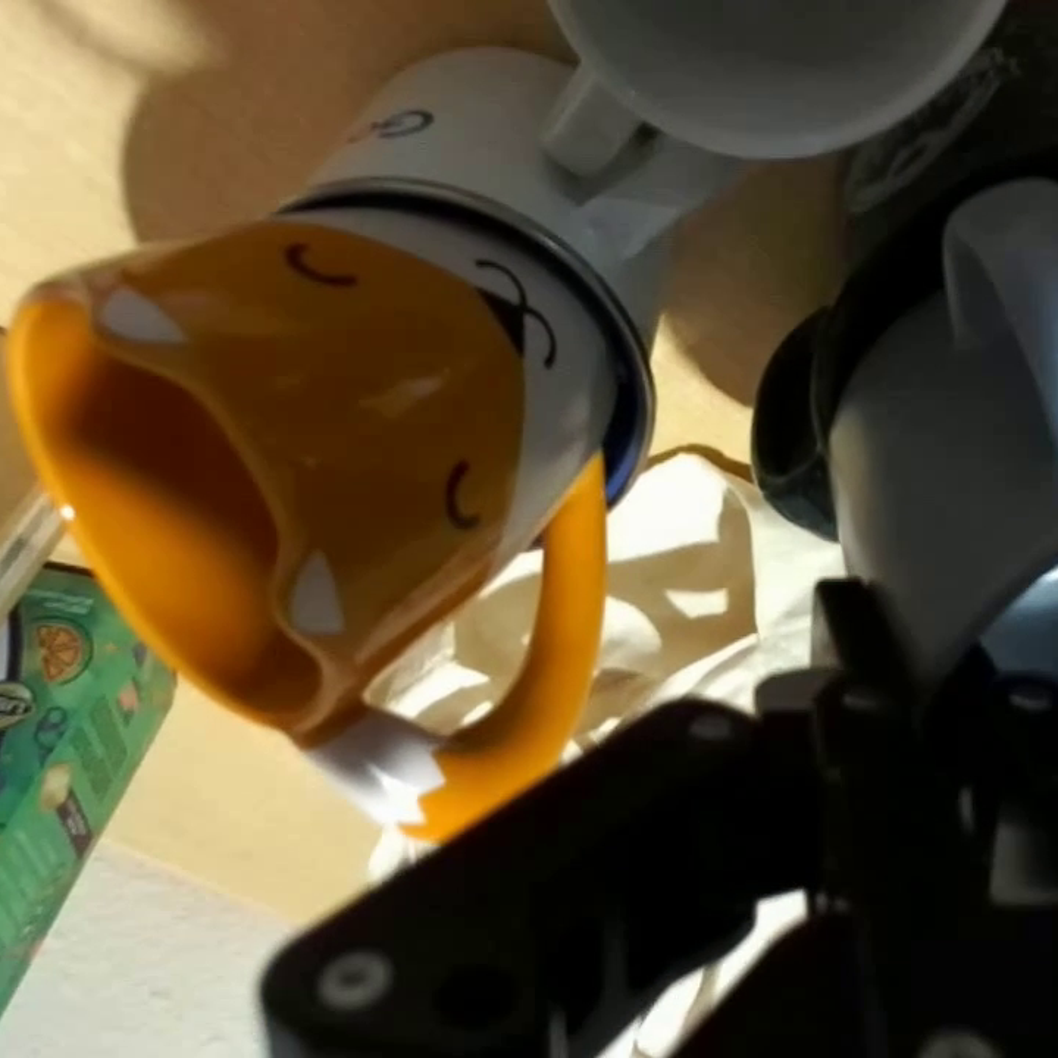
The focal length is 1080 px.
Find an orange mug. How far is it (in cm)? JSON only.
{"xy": [332, 391], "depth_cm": 16.3}
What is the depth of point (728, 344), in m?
0.317
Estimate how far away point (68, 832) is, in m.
0.376
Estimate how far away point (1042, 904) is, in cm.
9.7
